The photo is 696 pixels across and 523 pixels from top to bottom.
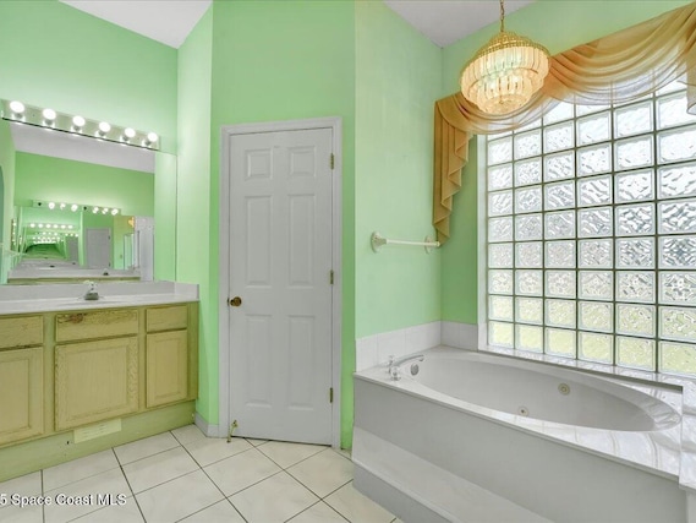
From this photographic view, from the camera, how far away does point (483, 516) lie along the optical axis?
1.23m

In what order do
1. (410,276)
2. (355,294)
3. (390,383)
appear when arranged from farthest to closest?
(410,276) → (355,294) → (390,383)

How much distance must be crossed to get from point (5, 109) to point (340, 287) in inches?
91.7

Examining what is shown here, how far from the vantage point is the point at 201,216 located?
229 centimetres

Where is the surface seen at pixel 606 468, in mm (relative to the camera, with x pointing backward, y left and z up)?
(-1020, -792, -634)

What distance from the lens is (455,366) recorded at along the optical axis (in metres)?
2.23

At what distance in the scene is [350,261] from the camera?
199 cm

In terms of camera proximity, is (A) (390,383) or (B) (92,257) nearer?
(A) (390,383)

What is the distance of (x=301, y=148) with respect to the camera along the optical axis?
2096mm

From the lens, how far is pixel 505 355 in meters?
2.13

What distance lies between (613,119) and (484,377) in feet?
5.56

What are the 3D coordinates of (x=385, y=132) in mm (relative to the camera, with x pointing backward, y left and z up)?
(-2169, -248, 829)

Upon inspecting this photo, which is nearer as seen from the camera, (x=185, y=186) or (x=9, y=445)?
(x=9, y=445)

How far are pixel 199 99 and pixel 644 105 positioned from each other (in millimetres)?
2711

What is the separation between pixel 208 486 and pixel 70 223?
2.04 m

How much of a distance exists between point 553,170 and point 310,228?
1585 millimetres

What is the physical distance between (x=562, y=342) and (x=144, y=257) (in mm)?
3001

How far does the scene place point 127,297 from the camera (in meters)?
2.51

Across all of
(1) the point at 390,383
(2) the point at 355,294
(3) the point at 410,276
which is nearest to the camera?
(1) the point at 390,383

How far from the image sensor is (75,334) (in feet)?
6.44

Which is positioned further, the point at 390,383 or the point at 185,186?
the point at 185,186

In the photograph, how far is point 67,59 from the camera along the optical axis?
230cm

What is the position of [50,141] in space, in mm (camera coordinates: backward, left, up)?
(-2282, 1988, 803)
